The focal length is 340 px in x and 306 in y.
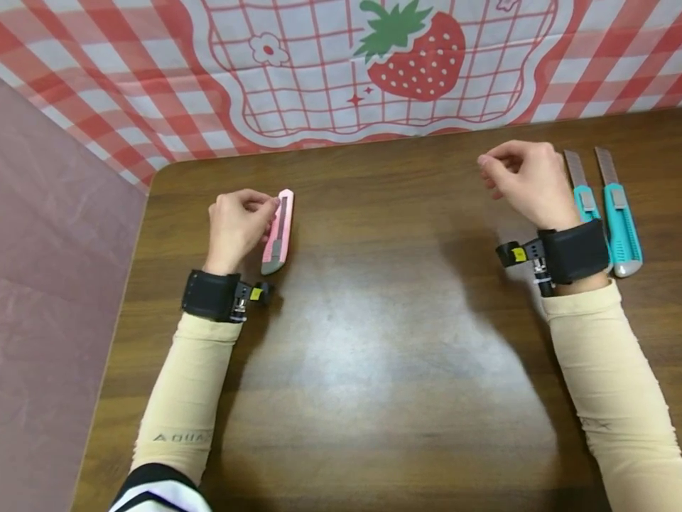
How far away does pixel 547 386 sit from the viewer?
394 mm

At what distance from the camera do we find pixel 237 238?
41.2cm

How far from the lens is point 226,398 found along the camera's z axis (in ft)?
1.463

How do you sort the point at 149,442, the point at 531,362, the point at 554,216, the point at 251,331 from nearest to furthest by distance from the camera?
the point at 554,216 < the point at 149,442 < the point at 531,362 < the point at 251,331

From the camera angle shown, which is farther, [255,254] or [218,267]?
[255,254]

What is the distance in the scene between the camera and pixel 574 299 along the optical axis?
0.318m

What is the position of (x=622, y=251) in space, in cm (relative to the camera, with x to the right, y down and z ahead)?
(37.2, -0.7, 43.4)

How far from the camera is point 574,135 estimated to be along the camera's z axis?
0.531m

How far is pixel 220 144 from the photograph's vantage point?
0.594 metres

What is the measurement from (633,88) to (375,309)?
0.535 m

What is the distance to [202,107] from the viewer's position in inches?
20.72

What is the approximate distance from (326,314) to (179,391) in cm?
19.4

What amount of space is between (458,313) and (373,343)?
119 millimetres

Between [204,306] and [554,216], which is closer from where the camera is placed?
[554,216]

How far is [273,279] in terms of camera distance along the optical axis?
509 mm

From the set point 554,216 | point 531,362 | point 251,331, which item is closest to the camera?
point 554,216

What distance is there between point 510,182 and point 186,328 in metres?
0.384

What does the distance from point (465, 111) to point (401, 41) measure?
0.165 meters

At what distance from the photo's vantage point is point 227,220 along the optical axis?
0.415 m

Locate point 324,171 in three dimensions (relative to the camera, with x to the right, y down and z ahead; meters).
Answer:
(-0.028, -0.158, 0.585)

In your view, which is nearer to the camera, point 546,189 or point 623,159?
point 546,189

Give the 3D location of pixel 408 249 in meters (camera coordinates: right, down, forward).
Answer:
(0.098, -0.011, 0.494)

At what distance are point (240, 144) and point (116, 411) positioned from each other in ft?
1.518
